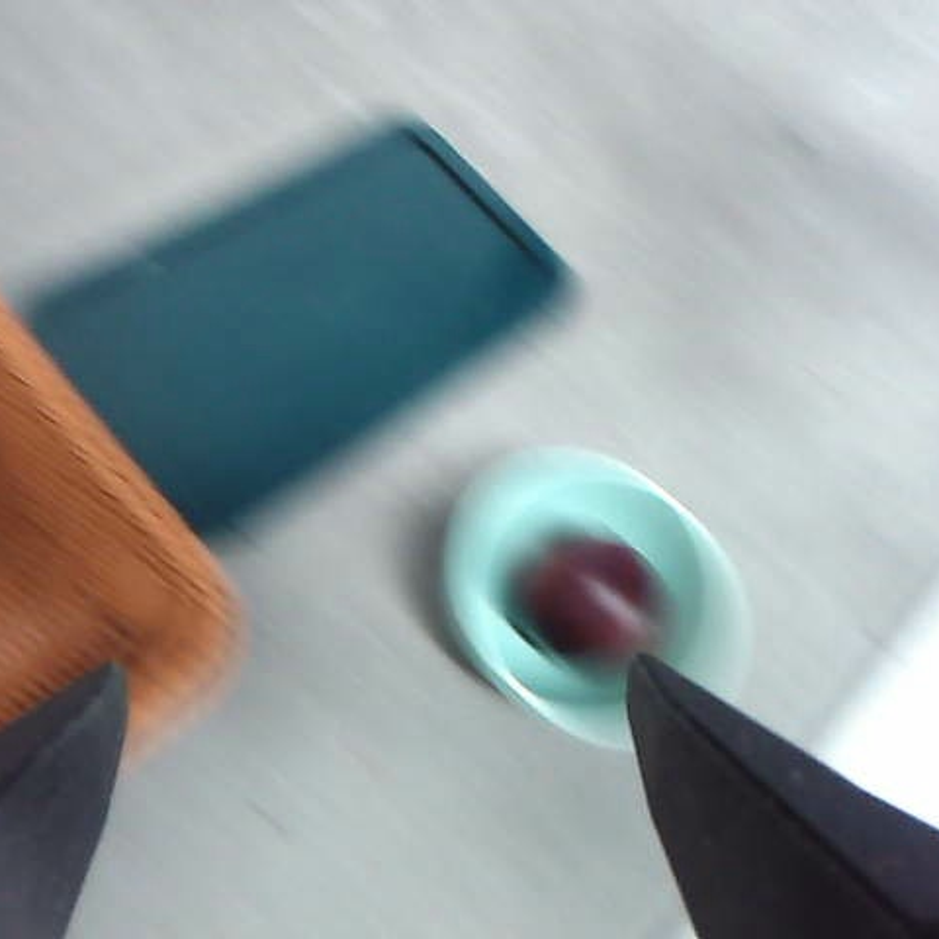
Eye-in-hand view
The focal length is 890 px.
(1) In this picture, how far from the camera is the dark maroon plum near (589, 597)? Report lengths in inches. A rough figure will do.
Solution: 15 in
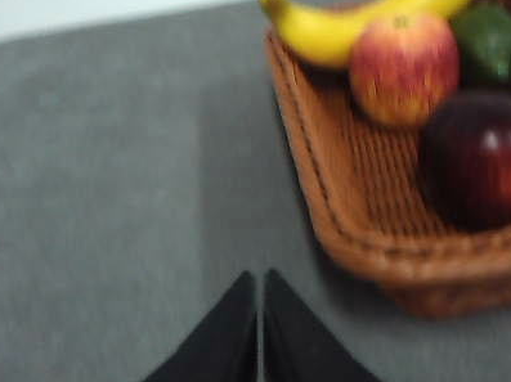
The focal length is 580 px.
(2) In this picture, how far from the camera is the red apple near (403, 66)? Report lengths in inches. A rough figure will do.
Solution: 14 in
